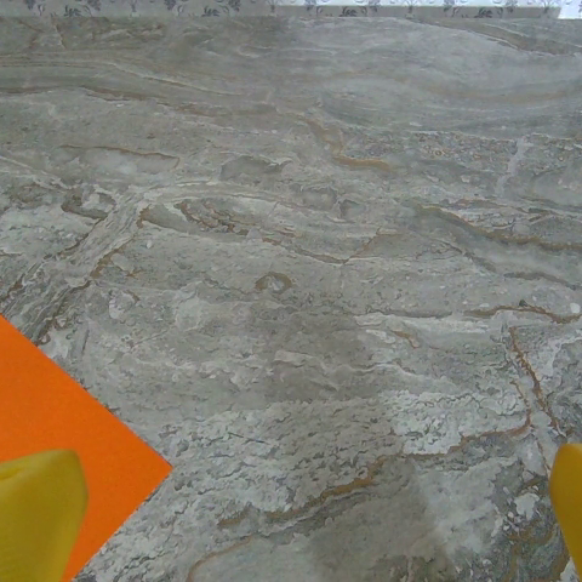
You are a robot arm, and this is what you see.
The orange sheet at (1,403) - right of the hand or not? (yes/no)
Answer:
no
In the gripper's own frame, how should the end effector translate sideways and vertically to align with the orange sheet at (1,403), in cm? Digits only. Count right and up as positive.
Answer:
-11.1, -3.4
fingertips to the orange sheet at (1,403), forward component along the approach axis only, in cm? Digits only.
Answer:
6.3
